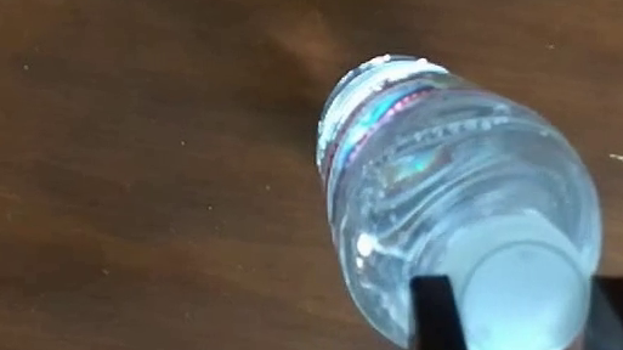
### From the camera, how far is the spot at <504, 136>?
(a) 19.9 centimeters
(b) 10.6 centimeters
(a)

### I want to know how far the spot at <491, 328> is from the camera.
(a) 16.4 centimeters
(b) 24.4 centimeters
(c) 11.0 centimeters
(a)

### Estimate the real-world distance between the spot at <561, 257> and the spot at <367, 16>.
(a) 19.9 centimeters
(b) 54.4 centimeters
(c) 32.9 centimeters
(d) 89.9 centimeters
(a)

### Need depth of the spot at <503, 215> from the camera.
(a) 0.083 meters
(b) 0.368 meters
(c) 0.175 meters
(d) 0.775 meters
(c)

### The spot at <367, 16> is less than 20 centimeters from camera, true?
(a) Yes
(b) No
(b)

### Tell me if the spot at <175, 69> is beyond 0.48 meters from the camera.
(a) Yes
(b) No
(b)

